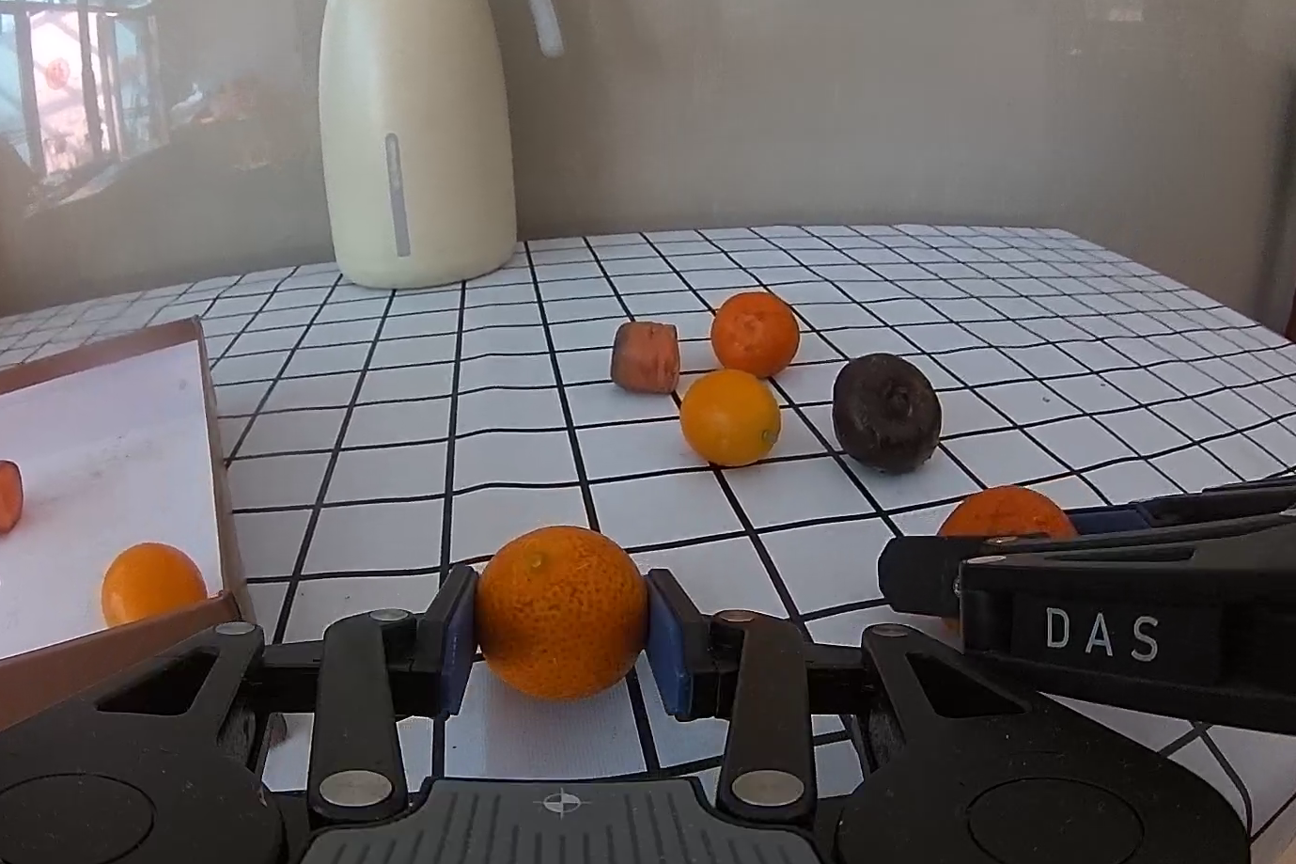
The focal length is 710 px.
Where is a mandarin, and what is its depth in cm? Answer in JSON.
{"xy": [560, 610], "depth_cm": 12.8}
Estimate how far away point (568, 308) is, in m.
0.403
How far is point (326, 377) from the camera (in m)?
0.337
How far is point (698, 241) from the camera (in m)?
0.533
